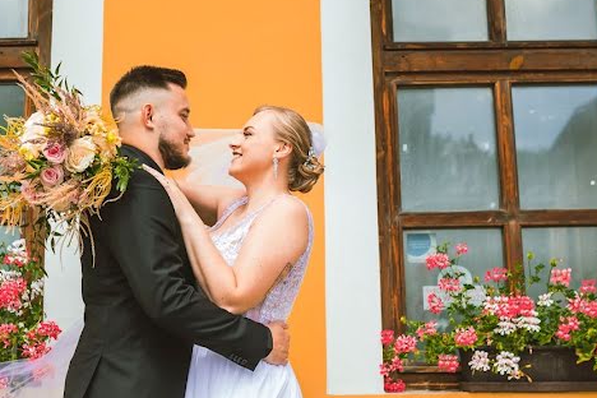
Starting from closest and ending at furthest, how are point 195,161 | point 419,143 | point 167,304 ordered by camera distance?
1. point 167,304
2. point 195,161
3. point 419,143

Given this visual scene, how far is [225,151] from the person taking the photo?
3.22m

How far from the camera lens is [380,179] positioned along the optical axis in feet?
12.4

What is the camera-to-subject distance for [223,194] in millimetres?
3124

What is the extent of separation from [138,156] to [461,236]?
1504mm

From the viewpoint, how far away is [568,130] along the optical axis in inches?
155

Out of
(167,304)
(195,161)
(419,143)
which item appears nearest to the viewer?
(167,304)

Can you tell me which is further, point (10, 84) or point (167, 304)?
point (10, 84)

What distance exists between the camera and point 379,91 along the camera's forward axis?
3829 millimetres

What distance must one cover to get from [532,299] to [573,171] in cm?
48

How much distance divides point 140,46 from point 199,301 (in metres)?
1.34

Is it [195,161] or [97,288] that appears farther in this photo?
[195,161]

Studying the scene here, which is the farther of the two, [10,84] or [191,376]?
[10,84]

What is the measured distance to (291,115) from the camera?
2.96 m

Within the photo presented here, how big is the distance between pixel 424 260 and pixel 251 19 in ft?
3.35

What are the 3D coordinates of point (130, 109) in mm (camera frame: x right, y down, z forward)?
(-444, -238, 2818)

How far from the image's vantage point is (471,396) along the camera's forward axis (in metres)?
3.52

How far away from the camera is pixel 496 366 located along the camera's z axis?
347 centimetres

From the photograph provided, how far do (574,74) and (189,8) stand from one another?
1398mm

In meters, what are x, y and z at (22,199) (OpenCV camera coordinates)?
(-0.67, 0.00, 2.58)

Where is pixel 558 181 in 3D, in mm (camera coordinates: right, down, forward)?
(912, -63, 3895)

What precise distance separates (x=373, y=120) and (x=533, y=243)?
2.40ft

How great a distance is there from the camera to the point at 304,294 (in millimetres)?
3540
